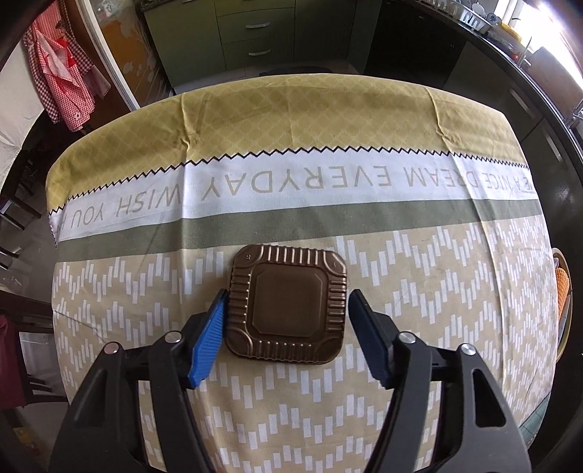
1. Where along the depth axis is pixel (x=231, y=369), counting from the camera, in cm?
~11 centimeters
2. please estimate depth for pixel (x=204, y=114)
Measure in cm.
~16 centimeters
3. what is distance of pixel (x=322, y=276) to the camera
Measure in cm.
~11 centimeters
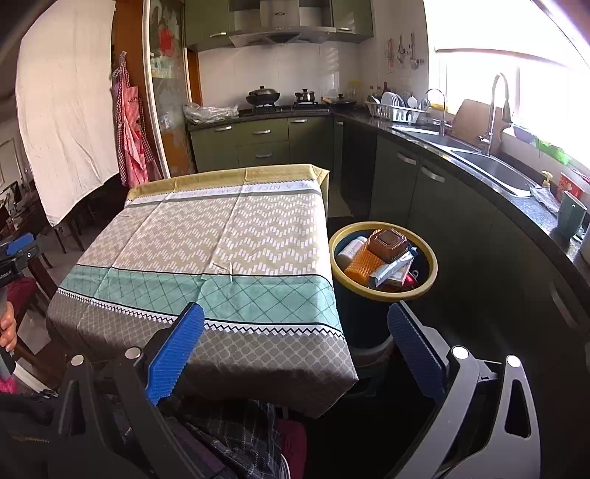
4. Where along the depth axis is pixel (x=475, y=248), counting from the camera, in cm?
~49 centimeters
5. please estimate depth for pixel (x=471, y=334)
Measure in cm.
~49 centimeters
6. what is distance of pixel (x=273, y=52) to the camera
Measure in cm.
~169 centimeters
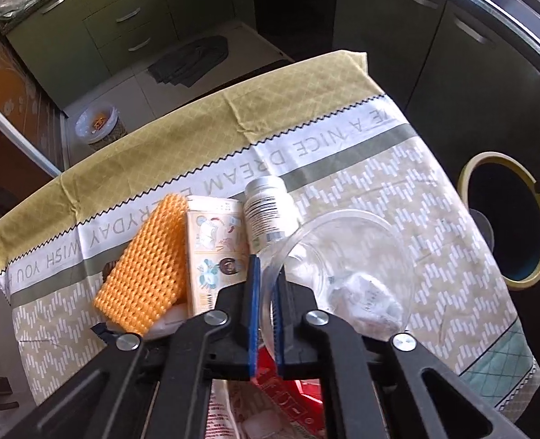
7. Where along the depth axis is pixel (x=113, y=241), counting from the camera, in cm?
~28 centimeters
8. please estimate depth for pixel (x=286, y=306)
Measure in cm.
~9 centimeters
9. what is distance of pixel (x=218, y=174) to the camera
Measure in cm.
~31 centimeters
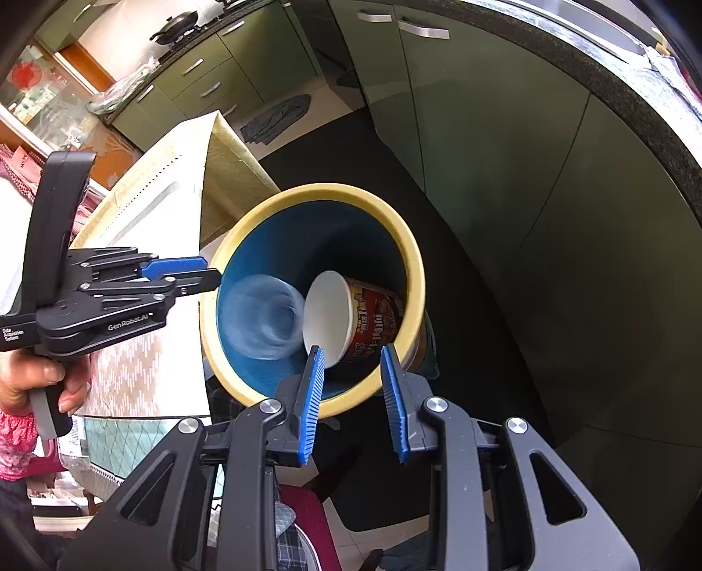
10. Where along the depth axis is pixel (x=367, y=479), counting from the camera, in cm?
~70 centimeters
11. please estimate depth for pixel (x=325, y=216)
Measure in cm.
~29 centimeters
12. what is distance of pixel (x=383, y=456) to the camera
Measure in cm.
~72 centimeters
